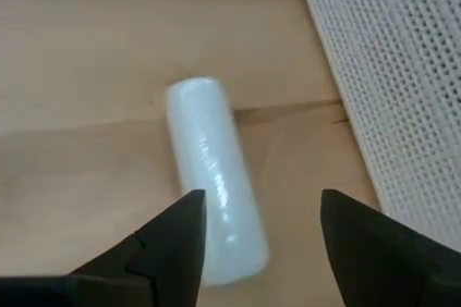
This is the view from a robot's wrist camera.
[request] Along the approach vector, what's the offset from the TCP to the white gauze roll at (210, 162)? Report lengths in inches. Reply in plain English.
[reply] Still 1.2 inches.
[request] For alignment with the white gauze roll at (210, 162), what lateral step should the arm take? Report lengths in inches. Reply in plain English.
[reply] My estimate is 0.8 inches left.
